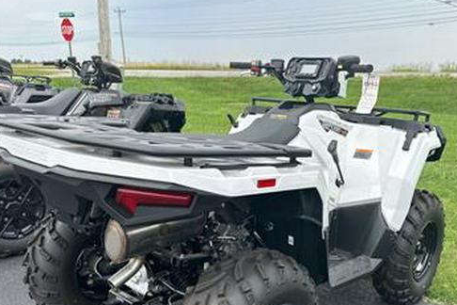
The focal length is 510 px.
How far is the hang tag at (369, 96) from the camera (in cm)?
345.3
